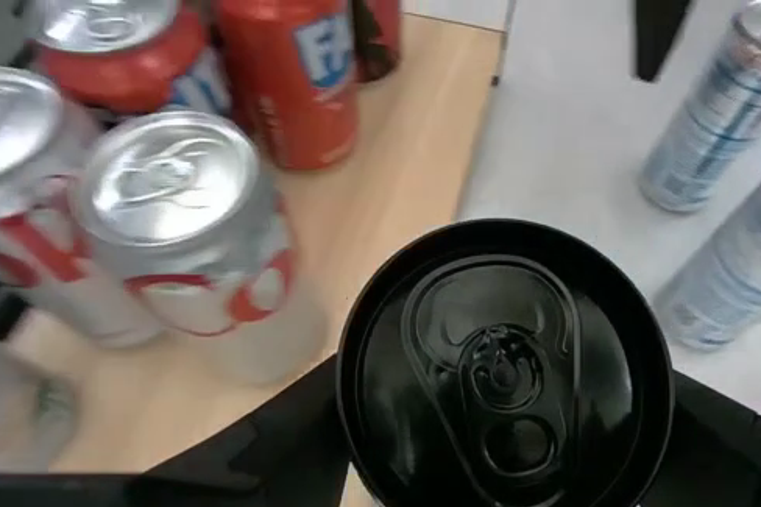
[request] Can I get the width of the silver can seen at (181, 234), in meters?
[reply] 0.057 meters
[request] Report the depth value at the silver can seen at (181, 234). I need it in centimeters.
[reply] 14.9 centimeters
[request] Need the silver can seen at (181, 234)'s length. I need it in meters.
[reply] 0.125 meters
